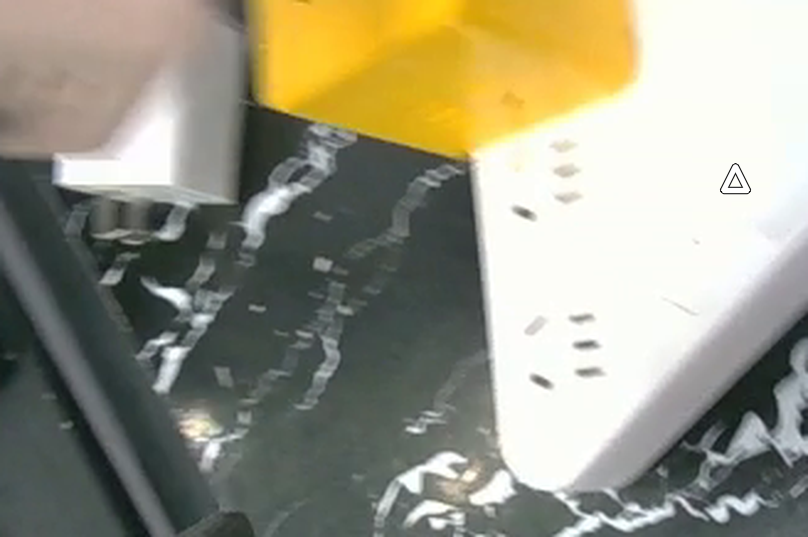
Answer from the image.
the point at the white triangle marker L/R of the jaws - Right.
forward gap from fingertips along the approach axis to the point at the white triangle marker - 3.4 in.
